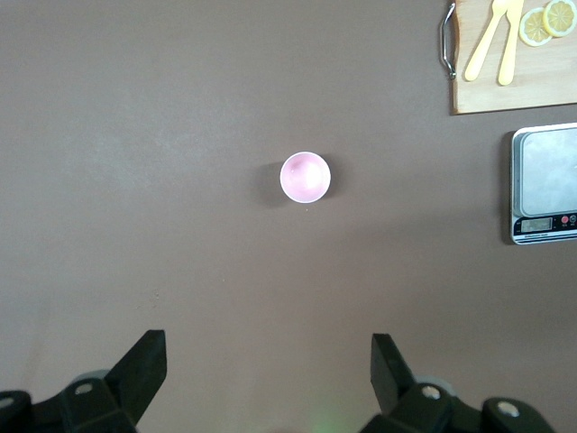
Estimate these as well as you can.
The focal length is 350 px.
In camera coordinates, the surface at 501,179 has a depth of 620 mm.
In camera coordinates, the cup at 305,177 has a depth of 582 mm.
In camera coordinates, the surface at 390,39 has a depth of 576 mm.
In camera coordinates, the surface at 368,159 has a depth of 610 mm.
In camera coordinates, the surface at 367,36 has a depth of 575 mm.
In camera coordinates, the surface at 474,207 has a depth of 628 mm.
